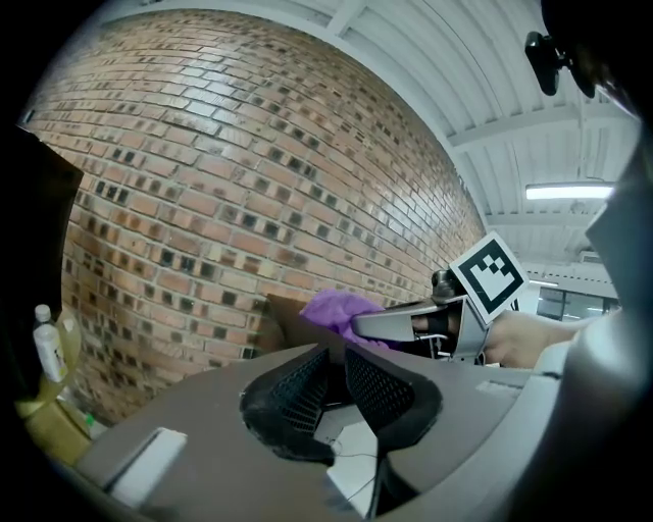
Looking at this photo, what's the depth of point (x=268, y=180)?
approximately 437 mm

the depth at the cloth @ (x=335, y=306)?
approximately 188 mm

Give me the depth of point (x=354, y=304).
approximately 194 mm

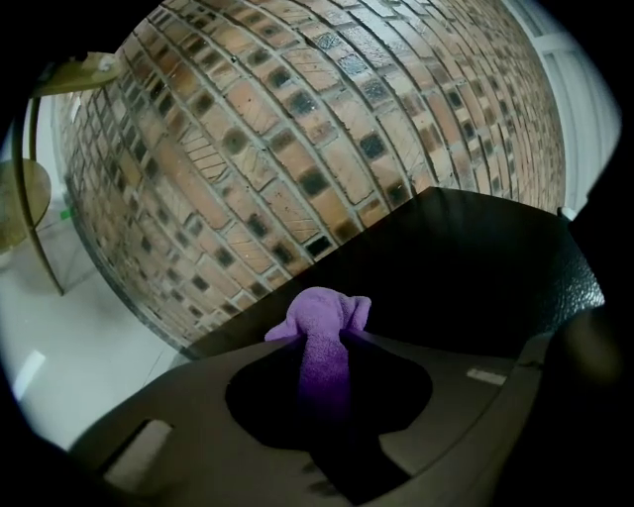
Looking at this photo, what's the depth of point (x=192, y=247)?
approximately 272 mm

the depth at the purple cloth @ (x=320, y=321)?
approximately 101 mm

Give me the depth of point (x=253, y=223).
approximately 261 mm

